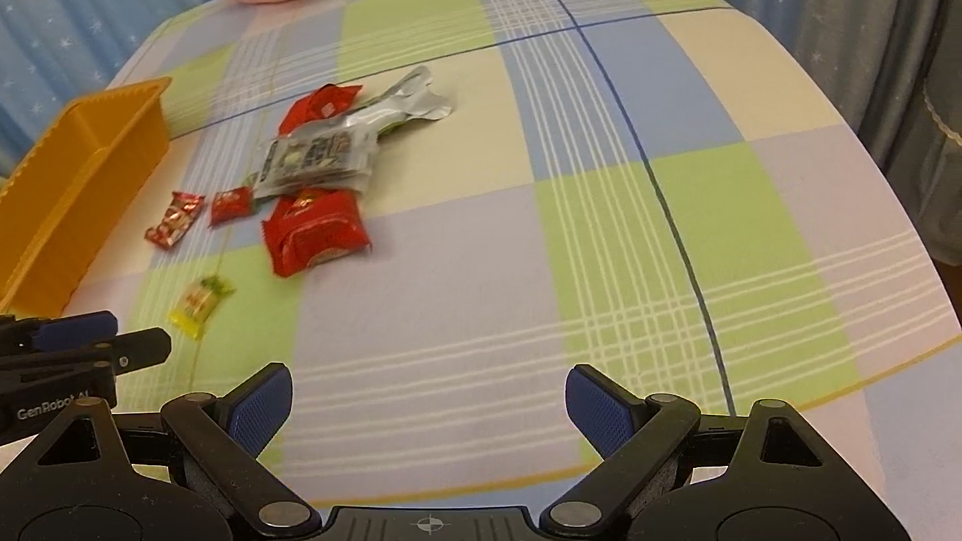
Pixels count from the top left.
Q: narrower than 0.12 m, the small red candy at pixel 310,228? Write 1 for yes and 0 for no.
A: 1
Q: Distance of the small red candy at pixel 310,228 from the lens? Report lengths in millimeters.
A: 284
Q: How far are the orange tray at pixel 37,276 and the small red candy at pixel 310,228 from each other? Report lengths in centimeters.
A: 25.1
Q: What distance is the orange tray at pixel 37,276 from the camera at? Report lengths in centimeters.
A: 31.0
